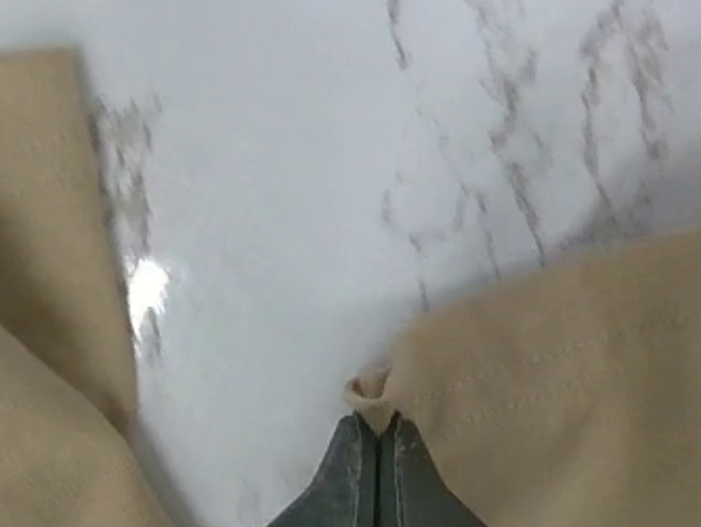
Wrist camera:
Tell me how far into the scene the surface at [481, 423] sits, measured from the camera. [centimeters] 14.9
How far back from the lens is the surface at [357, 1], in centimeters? 15.1
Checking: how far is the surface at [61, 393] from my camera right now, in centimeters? 14.3
